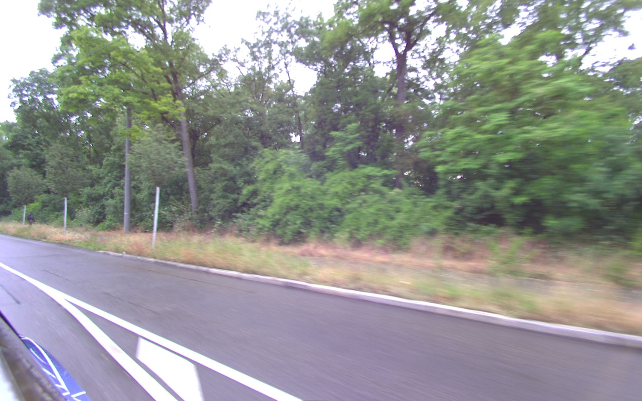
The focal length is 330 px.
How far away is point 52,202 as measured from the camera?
4414 cm

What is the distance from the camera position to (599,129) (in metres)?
8.53

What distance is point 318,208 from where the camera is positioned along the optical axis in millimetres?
14890

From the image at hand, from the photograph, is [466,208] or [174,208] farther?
[174,208]

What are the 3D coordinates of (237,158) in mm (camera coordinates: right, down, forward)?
(-5074, -2593, 21694)

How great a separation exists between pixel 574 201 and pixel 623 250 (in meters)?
1.70

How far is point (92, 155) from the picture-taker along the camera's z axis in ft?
140

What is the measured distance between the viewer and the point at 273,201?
1628 centimetres

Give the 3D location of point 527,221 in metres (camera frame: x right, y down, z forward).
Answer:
(6.67, 0.68, 10.55)

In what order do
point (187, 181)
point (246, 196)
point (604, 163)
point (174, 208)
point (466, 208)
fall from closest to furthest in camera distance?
point (604, 163) < point (466, 208) < point (246, 196) < point (174, 208) < point (187, 181)

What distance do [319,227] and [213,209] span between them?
10813 mm

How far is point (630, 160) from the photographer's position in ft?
27.1

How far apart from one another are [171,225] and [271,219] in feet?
36.5

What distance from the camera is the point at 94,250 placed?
44.7ft

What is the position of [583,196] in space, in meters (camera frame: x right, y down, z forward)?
(6.81, -0.07, 8.48)

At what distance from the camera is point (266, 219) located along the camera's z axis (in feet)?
51.4

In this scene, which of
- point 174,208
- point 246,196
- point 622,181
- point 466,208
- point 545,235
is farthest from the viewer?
point 174,208

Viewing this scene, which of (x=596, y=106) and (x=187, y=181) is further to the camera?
(x=187, y=181)

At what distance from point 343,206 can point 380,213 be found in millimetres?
2659

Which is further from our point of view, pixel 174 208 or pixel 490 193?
pixel 174 208

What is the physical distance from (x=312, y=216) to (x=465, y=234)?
242 inches

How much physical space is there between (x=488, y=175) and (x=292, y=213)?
7.62 meters

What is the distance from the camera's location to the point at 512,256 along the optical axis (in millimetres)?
8375
